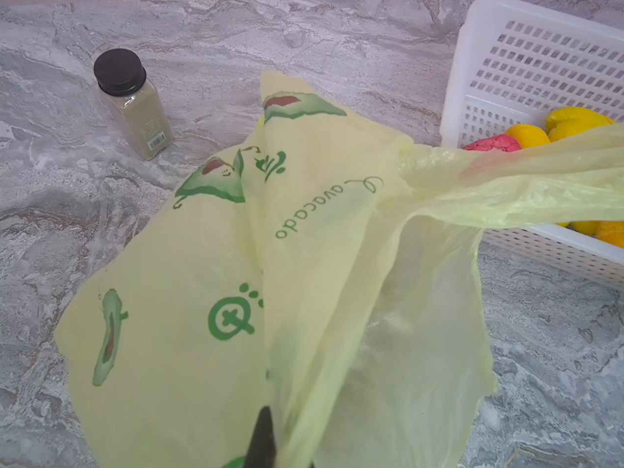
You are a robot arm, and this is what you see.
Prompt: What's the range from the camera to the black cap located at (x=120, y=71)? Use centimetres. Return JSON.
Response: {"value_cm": 30}

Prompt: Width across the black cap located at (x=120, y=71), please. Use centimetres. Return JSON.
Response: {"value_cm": 4}

